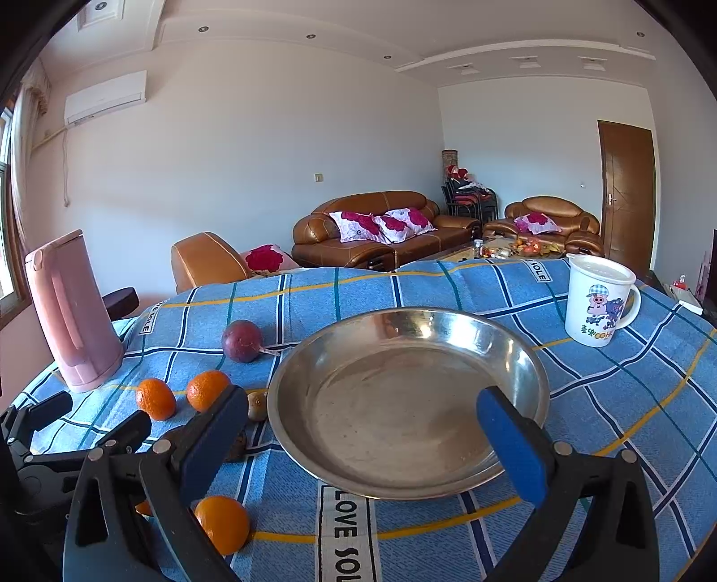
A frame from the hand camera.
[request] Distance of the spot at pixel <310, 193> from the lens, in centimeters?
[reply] 265.5
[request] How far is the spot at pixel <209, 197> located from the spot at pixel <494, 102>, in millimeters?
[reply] 4144
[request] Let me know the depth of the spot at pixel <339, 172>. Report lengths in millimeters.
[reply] 2807
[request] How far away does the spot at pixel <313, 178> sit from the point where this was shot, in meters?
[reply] 2.630
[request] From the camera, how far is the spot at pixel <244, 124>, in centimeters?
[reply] 198.3
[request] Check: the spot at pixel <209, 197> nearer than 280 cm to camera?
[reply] Yes
